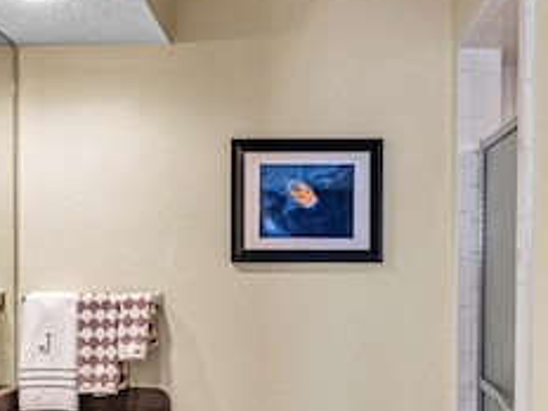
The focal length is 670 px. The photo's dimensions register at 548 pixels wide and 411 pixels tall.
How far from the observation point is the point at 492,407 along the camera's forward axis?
6.62 ft

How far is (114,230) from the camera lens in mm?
2326

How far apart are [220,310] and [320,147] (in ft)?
2.13

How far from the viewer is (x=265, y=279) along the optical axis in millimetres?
2277

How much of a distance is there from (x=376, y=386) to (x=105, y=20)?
1.48 metres

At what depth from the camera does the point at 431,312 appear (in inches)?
87.8

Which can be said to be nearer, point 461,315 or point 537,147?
point 537,147

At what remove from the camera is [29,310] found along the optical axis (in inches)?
87.1

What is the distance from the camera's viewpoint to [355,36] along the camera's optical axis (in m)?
2.34

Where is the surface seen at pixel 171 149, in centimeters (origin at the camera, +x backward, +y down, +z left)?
(-234, -18, 35)

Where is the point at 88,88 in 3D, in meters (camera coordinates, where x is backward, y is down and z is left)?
(-2.38, -0.39, 0.64)

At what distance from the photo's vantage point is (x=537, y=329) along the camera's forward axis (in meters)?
1.38

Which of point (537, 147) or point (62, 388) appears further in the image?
point (62, 388)

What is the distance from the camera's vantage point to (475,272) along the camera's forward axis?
7.17ft

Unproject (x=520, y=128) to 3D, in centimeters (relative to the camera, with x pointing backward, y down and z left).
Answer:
(-152, -17, -56)

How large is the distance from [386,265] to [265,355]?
0.51 m

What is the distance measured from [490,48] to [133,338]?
1496 millimetres

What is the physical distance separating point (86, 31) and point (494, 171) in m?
1.39

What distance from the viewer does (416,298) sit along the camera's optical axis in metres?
2.24

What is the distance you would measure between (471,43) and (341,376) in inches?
45.9
